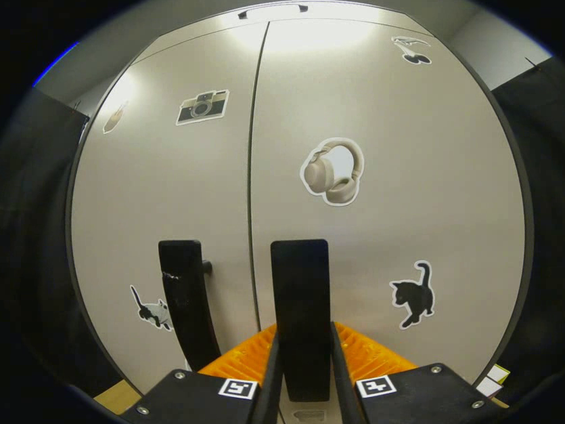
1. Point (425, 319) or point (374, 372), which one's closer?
point (374, 372)
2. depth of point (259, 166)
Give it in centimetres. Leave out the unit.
15.8
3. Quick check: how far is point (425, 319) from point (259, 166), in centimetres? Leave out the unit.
18.8
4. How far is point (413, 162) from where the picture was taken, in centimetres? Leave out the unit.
14.1
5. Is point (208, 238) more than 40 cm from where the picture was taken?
no
